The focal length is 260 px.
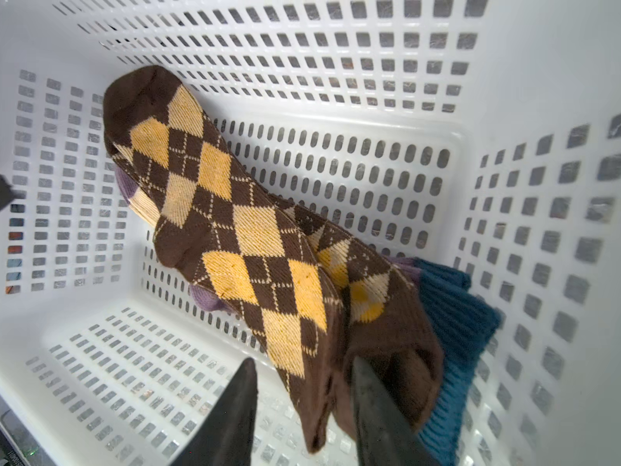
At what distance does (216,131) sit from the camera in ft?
0.55

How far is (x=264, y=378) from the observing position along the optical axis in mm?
202

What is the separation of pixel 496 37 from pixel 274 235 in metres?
0.12

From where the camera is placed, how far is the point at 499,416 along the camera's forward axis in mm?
96

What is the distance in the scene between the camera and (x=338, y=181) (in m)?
0.18

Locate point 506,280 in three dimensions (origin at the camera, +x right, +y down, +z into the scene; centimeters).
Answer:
(7.6, 1.7, 10.5)

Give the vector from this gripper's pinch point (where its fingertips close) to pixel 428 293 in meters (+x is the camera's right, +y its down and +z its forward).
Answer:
(0.060, -0.021, 0.033)

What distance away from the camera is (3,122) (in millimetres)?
163

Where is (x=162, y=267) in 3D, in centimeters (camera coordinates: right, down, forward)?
(-14.3, 3.1, 24.8)

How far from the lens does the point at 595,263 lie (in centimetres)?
7.0

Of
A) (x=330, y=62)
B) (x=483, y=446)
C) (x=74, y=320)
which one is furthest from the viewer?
(x=74, y=320)

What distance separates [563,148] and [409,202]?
80mm

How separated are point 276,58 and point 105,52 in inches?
5.40

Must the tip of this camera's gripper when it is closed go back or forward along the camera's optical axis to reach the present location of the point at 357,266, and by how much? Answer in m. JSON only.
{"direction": "forward", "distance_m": 0.032}

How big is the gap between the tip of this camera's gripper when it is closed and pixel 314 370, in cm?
3.4

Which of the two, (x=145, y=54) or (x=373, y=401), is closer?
(x=373, y=401)

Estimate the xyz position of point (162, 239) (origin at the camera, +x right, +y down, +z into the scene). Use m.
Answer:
(-0.103, 0.004, 0.178)

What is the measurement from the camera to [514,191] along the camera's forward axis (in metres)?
0.11

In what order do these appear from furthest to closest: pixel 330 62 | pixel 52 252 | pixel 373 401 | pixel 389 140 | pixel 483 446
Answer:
pixel 52 252 > pixel 389 140 > pixel 330 62 > pixel 483 446 > pixel 373 401

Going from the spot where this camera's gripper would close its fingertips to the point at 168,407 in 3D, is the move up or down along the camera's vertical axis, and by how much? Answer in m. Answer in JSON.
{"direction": "down", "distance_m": 0.062}

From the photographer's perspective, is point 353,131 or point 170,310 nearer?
point 353,131

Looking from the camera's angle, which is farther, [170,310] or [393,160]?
[170,310]

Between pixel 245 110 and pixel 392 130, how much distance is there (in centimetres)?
11.1

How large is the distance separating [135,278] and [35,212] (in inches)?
3.79

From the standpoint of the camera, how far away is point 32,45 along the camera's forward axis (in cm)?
16.2

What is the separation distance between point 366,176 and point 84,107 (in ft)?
0.72

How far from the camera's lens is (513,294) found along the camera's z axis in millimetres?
99
